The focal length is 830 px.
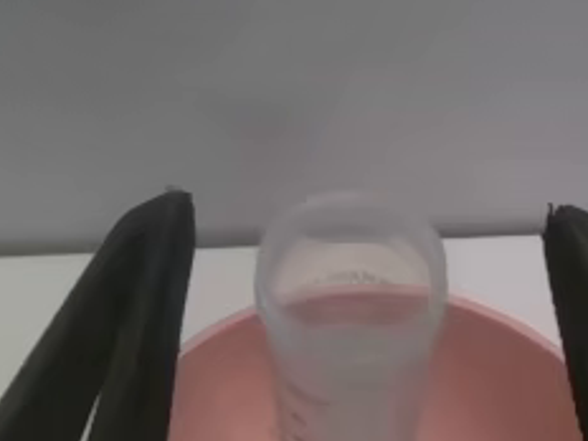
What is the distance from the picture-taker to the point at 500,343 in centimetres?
22.7

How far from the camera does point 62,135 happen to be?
0.891 ft

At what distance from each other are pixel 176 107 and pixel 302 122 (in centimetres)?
4.1

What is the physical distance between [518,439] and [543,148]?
0.106 m

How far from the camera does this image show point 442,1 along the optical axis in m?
0.232

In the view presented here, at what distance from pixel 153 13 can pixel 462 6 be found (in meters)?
0.086

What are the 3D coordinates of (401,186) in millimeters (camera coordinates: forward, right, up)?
(304, 40, 12)

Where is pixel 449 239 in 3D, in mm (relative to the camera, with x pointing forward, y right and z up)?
(323, 61, -8)

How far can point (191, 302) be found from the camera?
0.307m

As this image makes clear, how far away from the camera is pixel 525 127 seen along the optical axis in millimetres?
280

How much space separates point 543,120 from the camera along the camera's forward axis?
276 mm

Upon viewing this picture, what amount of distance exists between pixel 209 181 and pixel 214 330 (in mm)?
83

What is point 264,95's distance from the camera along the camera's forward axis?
26.1cm

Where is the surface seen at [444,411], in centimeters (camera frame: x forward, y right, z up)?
(24.8, 4.6, -5.8)

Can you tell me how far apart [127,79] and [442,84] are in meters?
0.097

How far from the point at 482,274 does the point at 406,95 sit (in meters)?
0.086

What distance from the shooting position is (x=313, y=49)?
0.804 ft

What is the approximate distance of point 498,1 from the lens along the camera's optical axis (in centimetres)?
23.3
